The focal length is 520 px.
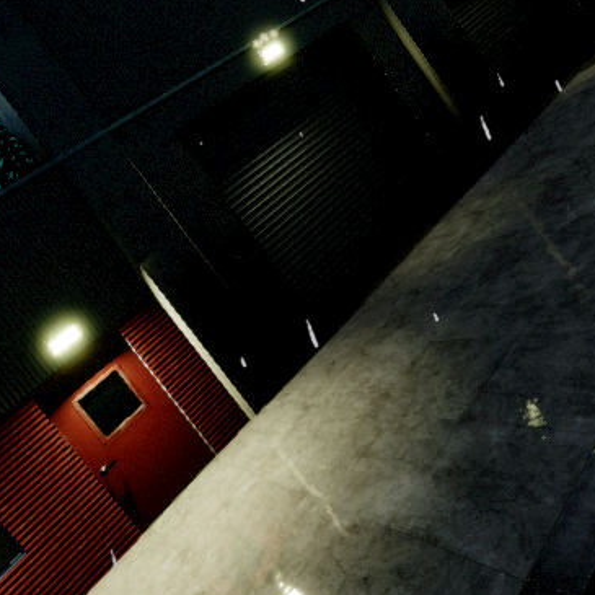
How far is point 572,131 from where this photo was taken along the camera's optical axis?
34.7 ft

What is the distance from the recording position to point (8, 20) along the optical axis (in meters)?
6.89

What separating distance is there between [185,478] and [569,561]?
18.1 feet

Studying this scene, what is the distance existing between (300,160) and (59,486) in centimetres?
693

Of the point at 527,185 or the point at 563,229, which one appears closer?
the point at 563,229

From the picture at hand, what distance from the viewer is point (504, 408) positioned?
5154 mm

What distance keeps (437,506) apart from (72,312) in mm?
5229

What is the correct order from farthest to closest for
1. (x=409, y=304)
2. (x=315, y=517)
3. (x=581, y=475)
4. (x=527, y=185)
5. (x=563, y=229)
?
(x=527, y=185) → (x=409, y=304) → (x=563, y=229) → (x=315, y=517) → (x=581, y=475)

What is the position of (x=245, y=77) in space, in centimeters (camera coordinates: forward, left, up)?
(924, 99, 407)

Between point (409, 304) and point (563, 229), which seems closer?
point (563, 229)

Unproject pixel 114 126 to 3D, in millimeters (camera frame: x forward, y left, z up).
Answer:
(7537, 2847, 2661)

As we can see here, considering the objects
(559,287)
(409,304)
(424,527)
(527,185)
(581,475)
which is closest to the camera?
(581,475)

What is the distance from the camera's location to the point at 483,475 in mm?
4630

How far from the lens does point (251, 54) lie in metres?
9.38

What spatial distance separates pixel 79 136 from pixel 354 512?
617 cm

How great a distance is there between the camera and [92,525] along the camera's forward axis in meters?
7.02

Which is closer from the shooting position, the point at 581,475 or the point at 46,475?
the point at 581,475

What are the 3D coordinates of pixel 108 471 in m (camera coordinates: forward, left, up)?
(7.31, 2.72, -2.45)

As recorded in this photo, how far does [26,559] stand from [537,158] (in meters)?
10.7

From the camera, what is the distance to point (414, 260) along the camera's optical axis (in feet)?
32.4

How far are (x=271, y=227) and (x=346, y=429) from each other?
4.32 meters

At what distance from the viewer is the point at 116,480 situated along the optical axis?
7.36m

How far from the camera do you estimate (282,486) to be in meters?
6.19
